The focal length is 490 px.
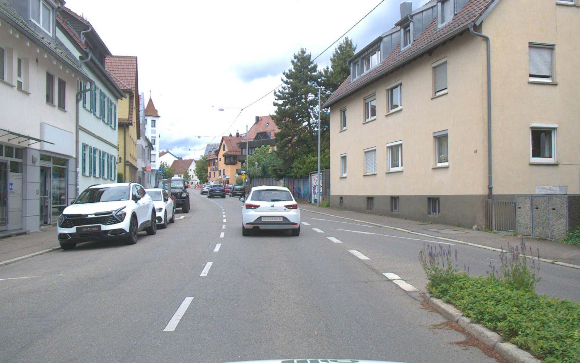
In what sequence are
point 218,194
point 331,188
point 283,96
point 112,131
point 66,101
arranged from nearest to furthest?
point 66,101 → point 112,131 → point 331,188 → point 283,96 → point 218,194

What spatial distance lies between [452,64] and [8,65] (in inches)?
621

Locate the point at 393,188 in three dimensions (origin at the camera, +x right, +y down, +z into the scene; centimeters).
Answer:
(495, 47, 2445)

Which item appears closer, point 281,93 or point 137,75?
point 281,93

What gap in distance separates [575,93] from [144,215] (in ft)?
52.6

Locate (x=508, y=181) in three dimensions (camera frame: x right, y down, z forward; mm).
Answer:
(7656, 84, 17498)

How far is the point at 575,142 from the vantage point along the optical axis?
18312 millimetres

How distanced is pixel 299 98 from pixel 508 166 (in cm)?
2505

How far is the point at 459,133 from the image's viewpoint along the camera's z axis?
18920mm

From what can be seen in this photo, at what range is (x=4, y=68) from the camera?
49.8ft

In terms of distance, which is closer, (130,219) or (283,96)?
(130,219)

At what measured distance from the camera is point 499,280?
20.4 ft

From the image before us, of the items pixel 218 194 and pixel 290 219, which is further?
pixel 218 194

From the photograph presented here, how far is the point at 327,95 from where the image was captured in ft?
132

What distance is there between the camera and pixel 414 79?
73.2ft

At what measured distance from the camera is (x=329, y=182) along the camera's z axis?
1418 inches

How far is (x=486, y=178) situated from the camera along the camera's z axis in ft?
56.9

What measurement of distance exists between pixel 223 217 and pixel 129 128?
19246 mm

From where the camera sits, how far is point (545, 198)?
14505 mm

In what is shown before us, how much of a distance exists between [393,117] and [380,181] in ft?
11.1

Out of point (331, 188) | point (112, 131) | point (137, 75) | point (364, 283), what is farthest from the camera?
point (137, 75)

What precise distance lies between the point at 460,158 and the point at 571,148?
4.03 m

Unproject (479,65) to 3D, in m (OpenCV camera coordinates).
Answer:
(6.70, -3.91, 17.70)
